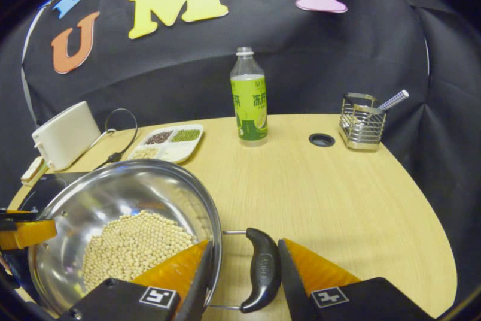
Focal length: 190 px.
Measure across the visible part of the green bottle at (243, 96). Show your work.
Actual size ≈ 5.9 cm
Edge pixels: (232, 98), (266, 94)
Size in pixels = √((266 − 232)² + (98 − 94)²) = 34 px
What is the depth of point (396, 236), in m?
0.17
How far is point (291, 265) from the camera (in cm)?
10.4
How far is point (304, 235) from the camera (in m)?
0.20
